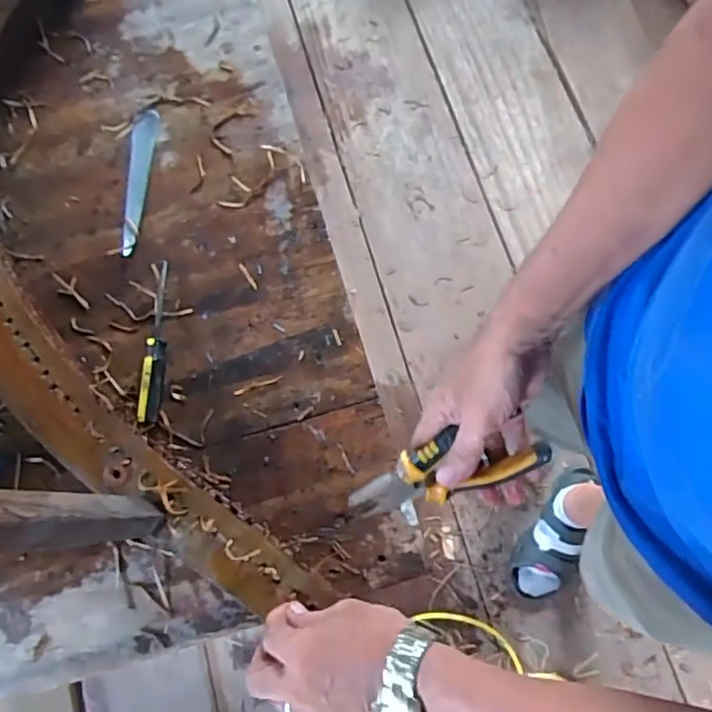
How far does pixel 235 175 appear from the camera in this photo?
25.62 inches

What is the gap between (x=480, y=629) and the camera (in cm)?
116.3

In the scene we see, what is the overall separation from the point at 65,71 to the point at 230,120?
0.229m

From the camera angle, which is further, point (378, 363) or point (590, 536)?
point (378, 363)

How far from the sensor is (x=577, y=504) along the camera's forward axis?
1116 millimetres

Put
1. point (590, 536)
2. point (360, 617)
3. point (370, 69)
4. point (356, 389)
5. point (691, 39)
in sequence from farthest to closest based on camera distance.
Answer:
1. point (370, 69)
2. point (590, 536)
3. point (356, 389)
4. point (360, 617)
5. point (691, 39)

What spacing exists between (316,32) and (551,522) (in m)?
1.316

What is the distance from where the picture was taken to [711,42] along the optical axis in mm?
353

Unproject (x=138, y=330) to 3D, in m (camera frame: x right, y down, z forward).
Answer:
(-0.225, -0.026, 0.608)

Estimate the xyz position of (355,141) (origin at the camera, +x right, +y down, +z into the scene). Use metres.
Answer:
(-0.002, -0.528, 1.445)

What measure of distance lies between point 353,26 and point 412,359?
0.906m

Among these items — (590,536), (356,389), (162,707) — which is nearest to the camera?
(356,389)

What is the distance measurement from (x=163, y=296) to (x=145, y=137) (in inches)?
7.74

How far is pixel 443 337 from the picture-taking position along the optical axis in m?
1.343

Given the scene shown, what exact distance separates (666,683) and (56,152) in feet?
4.328

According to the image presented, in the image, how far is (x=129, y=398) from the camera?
23.40 inches

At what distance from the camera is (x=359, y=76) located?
1.491 metres

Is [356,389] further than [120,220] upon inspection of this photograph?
No

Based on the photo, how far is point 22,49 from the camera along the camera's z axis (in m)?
0.701

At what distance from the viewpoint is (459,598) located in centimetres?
119.1

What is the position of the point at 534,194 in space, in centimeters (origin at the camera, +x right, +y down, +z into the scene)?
(42.1, -38.1, 139.1)

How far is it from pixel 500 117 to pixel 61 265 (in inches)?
45.20

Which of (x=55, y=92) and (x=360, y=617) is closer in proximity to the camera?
(x=360, y=617)
